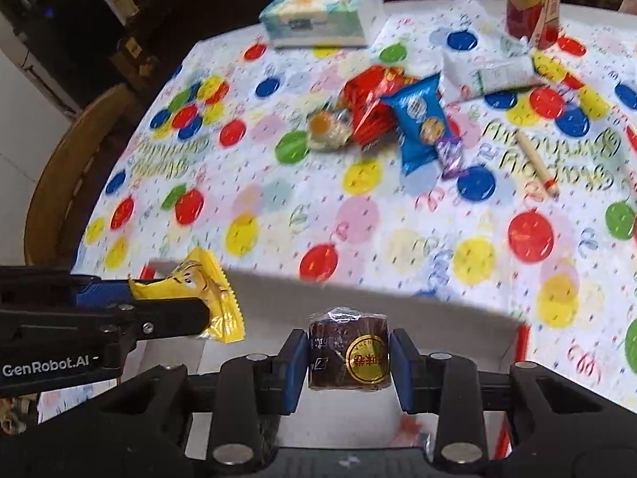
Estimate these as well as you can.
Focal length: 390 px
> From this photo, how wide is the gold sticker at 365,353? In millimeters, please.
13 millimeters
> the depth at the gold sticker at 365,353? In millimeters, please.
133 millimeters
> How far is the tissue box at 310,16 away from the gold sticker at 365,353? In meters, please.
0.487 meters
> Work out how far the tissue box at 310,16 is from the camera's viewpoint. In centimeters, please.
46.7 centimeters
